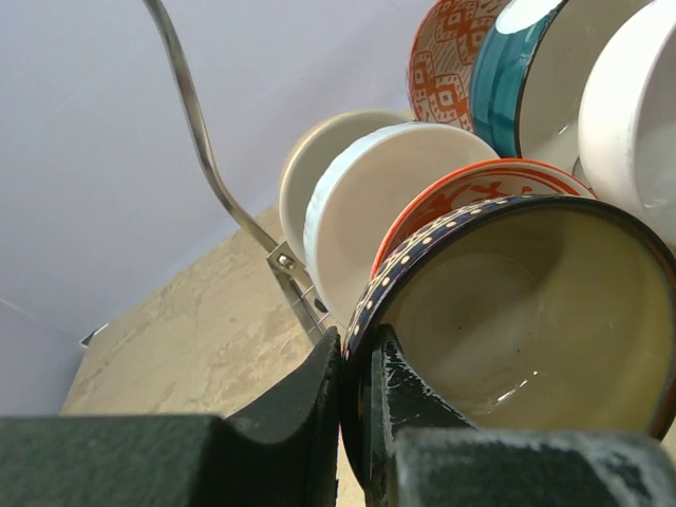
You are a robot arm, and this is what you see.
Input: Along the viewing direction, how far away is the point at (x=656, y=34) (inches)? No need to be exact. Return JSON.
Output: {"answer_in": 6}
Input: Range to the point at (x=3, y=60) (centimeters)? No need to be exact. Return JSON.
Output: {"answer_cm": 53}
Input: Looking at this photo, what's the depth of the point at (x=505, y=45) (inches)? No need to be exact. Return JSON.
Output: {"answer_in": 8}
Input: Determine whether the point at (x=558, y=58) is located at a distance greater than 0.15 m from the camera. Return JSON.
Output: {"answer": true}
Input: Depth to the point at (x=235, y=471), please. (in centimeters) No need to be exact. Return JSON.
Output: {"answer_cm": 4}
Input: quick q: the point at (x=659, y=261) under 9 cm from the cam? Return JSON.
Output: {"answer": false}
